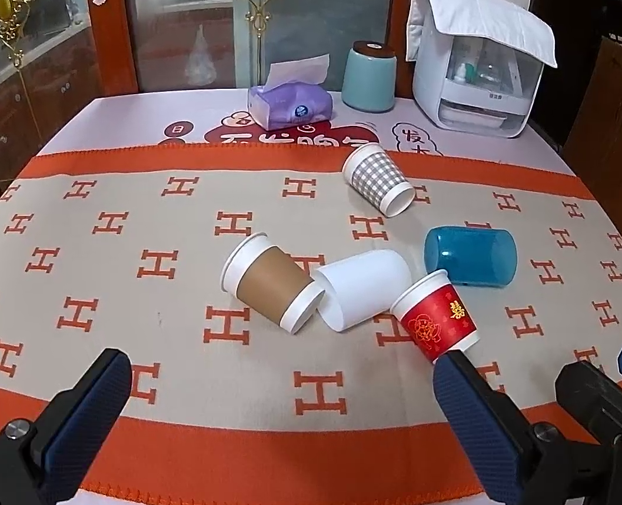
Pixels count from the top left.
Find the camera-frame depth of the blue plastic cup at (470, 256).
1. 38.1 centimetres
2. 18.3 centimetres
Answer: 1
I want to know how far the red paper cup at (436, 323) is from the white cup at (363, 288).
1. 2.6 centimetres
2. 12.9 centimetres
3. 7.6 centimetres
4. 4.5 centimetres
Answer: 3
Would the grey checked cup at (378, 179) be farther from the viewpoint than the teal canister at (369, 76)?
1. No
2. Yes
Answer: 1
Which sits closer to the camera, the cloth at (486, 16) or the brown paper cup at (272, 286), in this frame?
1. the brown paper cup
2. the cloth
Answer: 1
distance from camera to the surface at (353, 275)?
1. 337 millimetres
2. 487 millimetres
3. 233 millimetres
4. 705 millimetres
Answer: 1
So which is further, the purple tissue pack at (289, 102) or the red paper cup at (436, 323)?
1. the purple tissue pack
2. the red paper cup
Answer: 1
